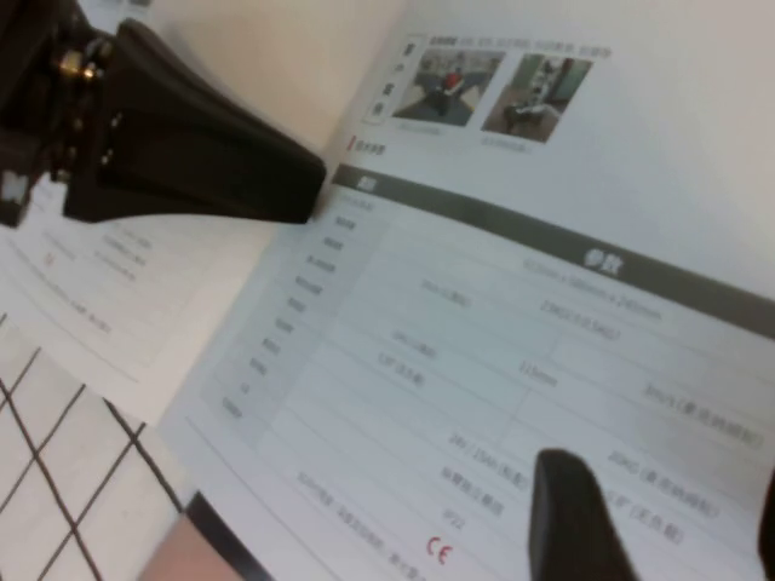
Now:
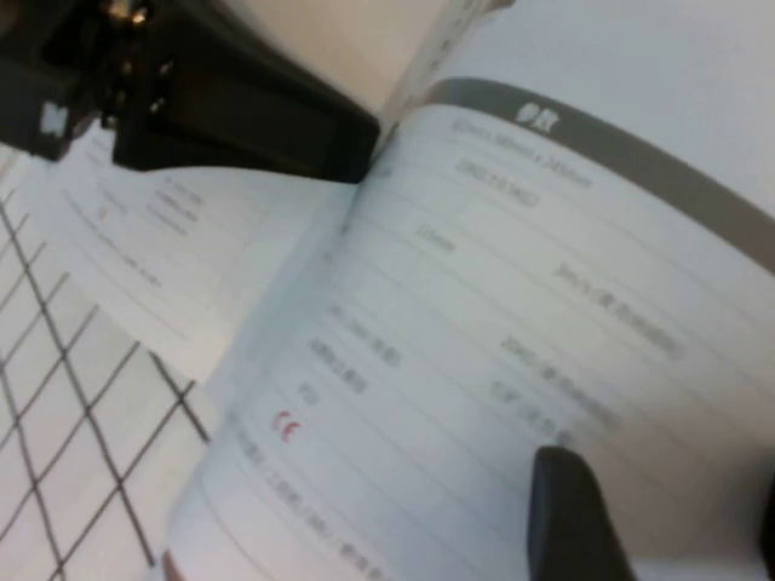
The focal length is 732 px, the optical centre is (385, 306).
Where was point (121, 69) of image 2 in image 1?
[73, 125]
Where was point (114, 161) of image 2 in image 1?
[65, 214]
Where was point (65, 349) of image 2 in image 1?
[9, 391]
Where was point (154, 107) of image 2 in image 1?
[104, 159]
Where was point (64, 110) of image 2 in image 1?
[24, 177]
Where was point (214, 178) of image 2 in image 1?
[160, 221]
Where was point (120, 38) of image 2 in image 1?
[71, 93]
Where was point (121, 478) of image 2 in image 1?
[75, 522]
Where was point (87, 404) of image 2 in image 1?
[35, 448]
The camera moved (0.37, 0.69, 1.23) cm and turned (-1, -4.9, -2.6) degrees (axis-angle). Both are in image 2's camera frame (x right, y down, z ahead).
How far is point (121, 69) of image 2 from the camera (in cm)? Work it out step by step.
In image 1: (73, 125)
Lens distortion: small
With the camera's turn undone = (73, 125) rotated by (1, 4.9, 2.6) degrees = (152, 105)
Disparity in y = 105 - 69 = 36 px
Pixels from centre = 105 - 306 = -201 px
Depth = (focal length * move down - pixels from centre * move ahead) / disparity = (732 * 0.69 - (-201) * 1.23) / 36 = (505.08 - (-247.23)) / 36 = 752.31 / 36 = 20.9 cm
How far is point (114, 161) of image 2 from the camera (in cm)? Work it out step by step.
In image 1: (65, 214)
Lens distortion: small
With the camera's turn undone = (65, 214) rotated by (1, 4.9, 2.6) degrees = (141, 192)
Disparity in y = 192 - 161 = 31 px
Pixels from centre = 192 - 306 = -114 px
Depth = (focal length * move down - pixels from centre * move ahead) / disparity = (732 * 0.69 - (-114) * 1.23) / 31 = (505.08 - (-140.22)) / 31 = 645.3 / 31 = 20.8 cm
